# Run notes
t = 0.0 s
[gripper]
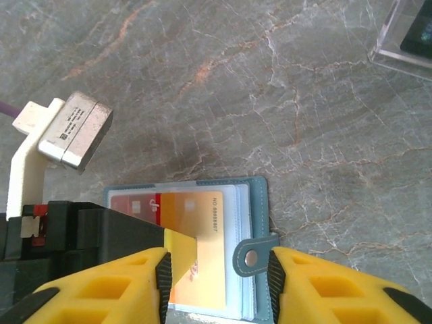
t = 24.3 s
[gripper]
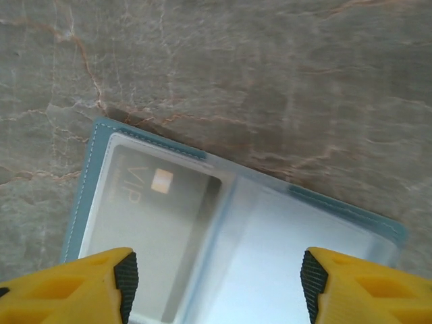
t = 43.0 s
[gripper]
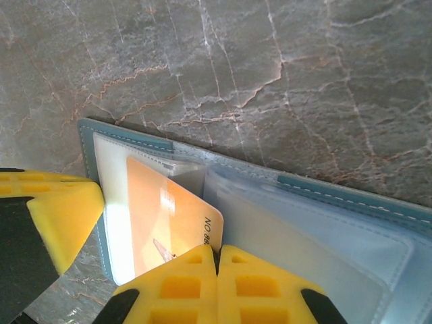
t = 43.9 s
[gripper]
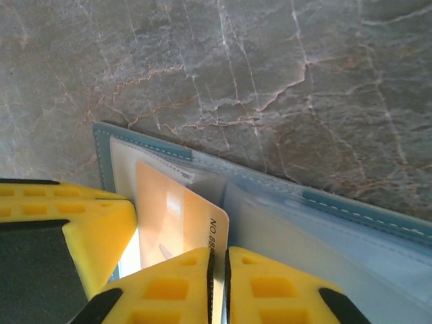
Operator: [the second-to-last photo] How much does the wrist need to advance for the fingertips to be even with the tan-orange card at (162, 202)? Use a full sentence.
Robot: The approach-axis offset between the TCP and the tan-orange card at (162, 202) is 0.7 inches.
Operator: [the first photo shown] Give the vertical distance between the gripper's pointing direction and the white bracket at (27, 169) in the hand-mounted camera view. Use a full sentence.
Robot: On the wrist cam picture, the white bracket at (27, 169) is away from where the fingers aim, vertically, by 0.4 inches up.
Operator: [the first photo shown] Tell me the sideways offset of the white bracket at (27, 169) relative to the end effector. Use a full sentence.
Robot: I need to move sideways to line up with the white bracket at (27, 169), and the move is 3.8 inches left.
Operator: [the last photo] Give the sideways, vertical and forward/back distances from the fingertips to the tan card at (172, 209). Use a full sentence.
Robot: Relative to the gripper's fingertips, the tan card at (172, 209) is positioned 0.7 inches left, 0.3 inches up and 0.7 inches forward.
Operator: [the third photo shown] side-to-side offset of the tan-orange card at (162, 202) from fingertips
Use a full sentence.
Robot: The side offset from the fingertips to the tan-orange card at (162, 202) works out to 0.9 inches left.
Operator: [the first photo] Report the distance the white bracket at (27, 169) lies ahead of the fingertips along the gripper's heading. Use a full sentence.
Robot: Only counting the approach direction, the white bracket at (27, 169) is forward of the fingertip plane by 1.9 inches.
